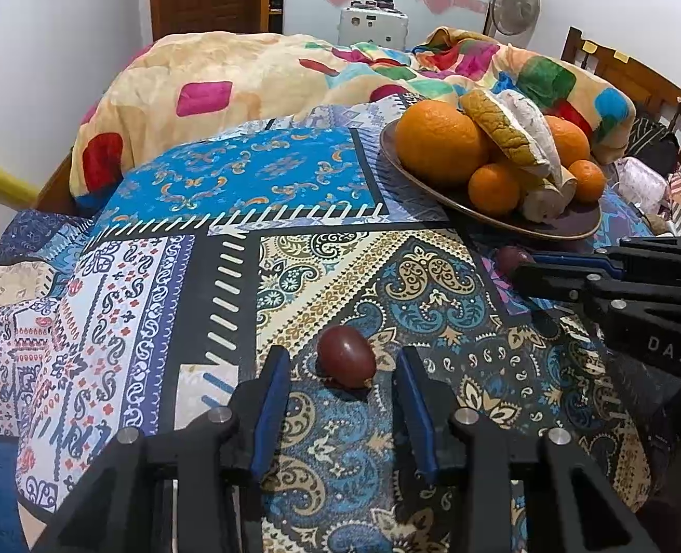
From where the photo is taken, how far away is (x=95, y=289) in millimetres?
141

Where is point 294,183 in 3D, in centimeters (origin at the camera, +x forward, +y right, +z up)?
(21.3, -3.2, 6.4)

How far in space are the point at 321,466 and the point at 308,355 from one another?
4.7cm

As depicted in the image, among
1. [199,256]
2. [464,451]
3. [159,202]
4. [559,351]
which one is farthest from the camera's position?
[159,202]

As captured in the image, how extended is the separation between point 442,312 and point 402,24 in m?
1.750

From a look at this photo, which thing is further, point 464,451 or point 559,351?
point 559,351

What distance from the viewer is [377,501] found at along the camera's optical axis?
0.090 m

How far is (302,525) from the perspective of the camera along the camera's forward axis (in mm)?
82

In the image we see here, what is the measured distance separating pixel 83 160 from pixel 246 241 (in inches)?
19.98

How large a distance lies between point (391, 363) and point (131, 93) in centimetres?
63.3

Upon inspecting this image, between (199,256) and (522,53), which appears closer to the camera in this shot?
(199,256)

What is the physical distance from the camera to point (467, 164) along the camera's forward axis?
0.179 metres

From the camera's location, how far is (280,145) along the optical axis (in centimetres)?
24.5

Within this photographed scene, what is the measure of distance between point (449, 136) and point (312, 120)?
0.271 m

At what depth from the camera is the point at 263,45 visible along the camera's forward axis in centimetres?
65.0

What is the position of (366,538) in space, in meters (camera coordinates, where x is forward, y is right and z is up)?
(0.079, 0.008, -0.087)

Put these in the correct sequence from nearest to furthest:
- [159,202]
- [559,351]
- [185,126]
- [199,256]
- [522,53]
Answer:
[559,351] → [199,256] → [159,202] → [185,126] → [522,53]

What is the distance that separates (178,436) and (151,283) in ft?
0.345

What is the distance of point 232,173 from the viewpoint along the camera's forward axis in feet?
0.723

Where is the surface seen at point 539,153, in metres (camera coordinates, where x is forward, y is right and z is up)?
(0.151, 0.117, 0.072)

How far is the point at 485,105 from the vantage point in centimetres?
16.7

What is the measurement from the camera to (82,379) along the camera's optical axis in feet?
0.349

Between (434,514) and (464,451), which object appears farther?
(434,514)
